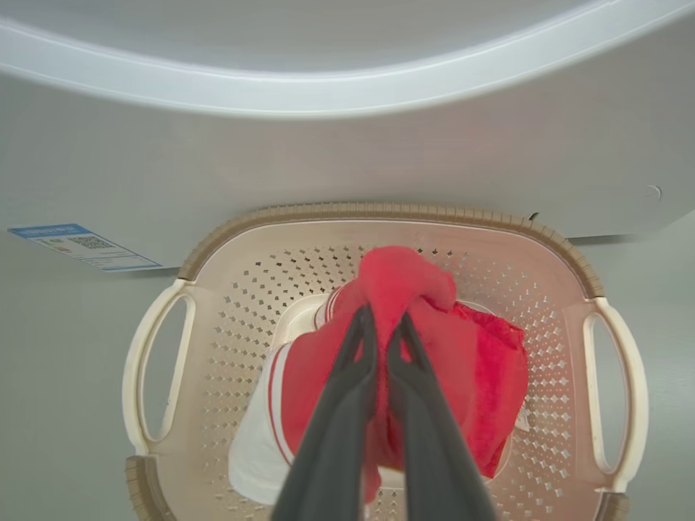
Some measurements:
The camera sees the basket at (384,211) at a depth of 24.7 cm.
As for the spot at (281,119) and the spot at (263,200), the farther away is the spot at (263,200).
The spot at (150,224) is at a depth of 29.1 cm.
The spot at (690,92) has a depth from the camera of 16.2 cm.
